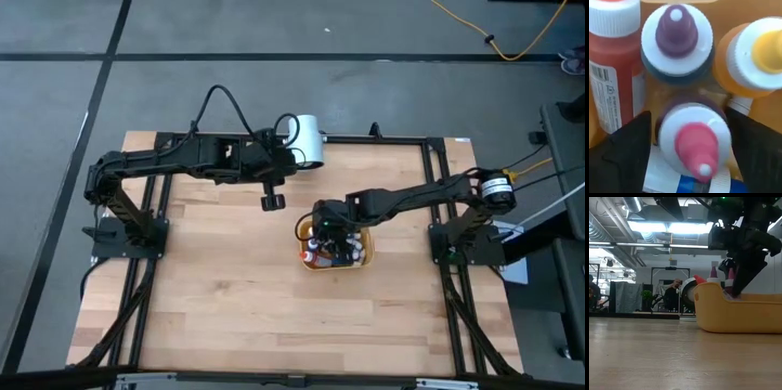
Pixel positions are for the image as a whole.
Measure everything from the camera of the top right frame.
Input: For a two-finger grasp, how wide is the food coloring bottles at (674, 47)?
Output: 2.8cm
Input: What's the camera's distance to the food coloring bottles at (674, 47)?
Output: 7.5cm
